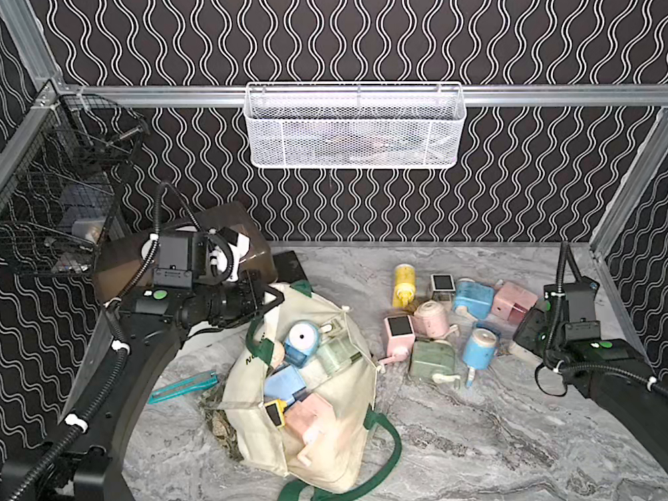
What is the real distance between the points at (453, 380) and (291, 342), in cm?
31.6
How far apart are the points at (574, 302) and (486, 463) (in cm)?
36.9
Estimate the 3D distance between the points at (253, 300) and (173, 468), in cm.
38.8
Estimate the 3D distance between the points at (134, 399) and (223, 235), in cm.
28.7
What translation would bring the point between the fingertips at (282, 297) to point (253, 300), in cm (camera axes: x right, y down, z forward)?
-3.0, 0.4, -10.7
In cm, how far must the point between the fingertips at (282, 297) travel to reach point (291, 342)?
12.9
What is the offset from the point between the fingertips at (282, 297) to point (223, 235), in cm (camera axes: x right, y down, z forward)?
-8.4, -9.6, -5.8
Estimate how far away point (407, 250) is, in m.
1.23
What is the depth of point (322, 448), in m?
0.88
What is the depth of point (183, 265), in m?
0.64
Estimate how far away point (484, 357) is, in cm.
96.8
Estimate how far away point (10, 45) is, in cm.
84.6
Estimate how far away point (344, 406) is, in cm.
94.0
